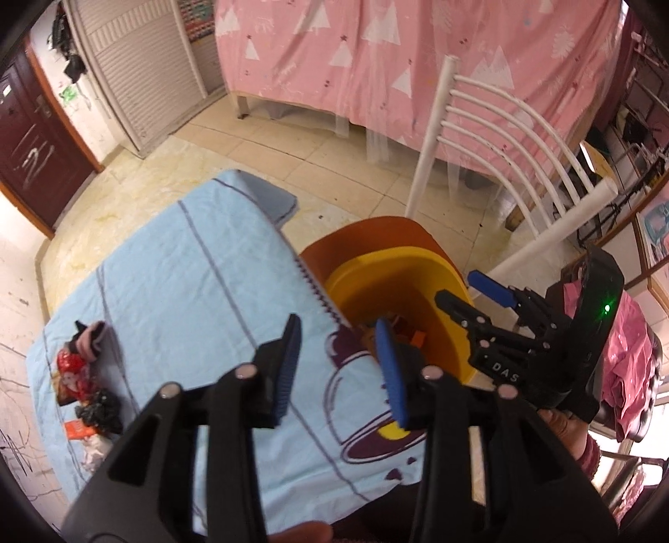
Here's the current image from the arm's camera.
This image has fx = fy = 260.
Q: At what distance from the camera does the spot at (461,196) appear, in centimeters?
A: 115.3 cm
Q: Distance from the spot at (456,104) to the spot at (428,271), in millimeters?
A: 906 mm
